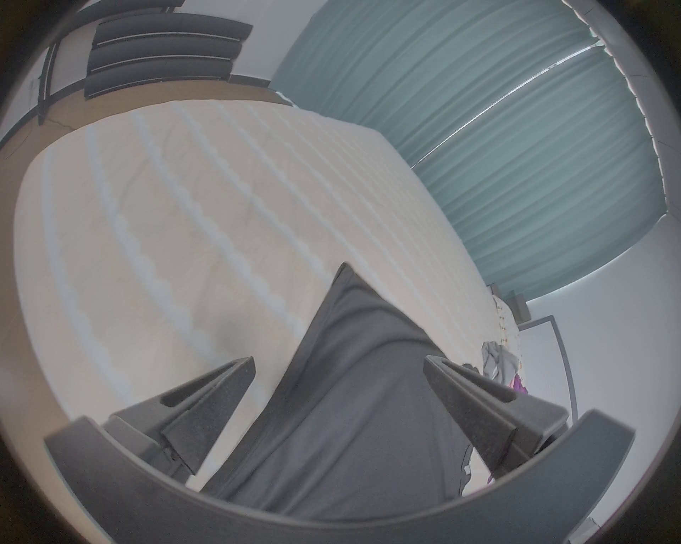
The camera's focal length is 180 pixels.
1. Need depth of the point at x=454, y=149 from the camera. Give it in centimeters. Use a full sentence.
In this image, the depth of the point at x=454, y=149 is roughly 107.4 centimeters.
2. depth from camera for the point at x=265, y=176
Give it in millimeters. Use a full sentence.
The point at x=265, y=176 has a depth from the camera of 251 millimeters.
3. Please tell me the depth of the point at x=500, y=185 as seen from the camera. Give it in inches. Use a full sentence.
The estimated depth of the point at x=500, y=185 from the camera is 40.7 inches.
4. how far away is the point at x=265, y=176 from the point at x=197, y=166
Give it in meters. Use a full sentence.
In the real scene, the point at x=197, y=166 and the point at x=265, y=176 are separated by 0.100 meters, point to point.
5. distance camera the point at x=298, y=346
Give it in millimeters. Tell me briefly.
The point at x=298, y=346 sits 186 millimeters from the camera.
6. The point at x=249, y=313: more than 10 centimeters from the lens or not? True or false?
true
